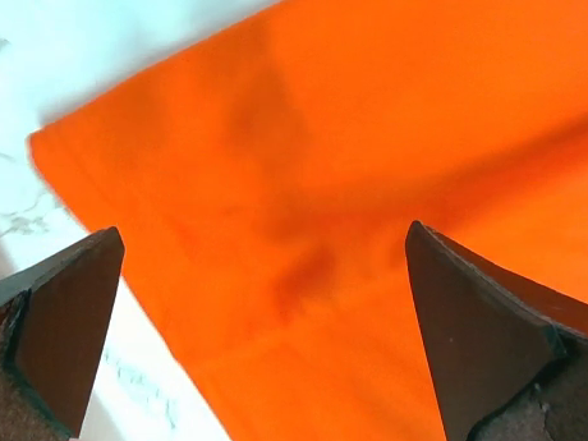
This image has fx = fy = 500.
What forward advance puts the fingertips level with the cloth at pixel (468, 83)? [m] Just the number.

0.076

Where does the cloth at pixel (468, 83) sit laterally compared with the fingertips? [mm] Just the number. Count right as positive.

83

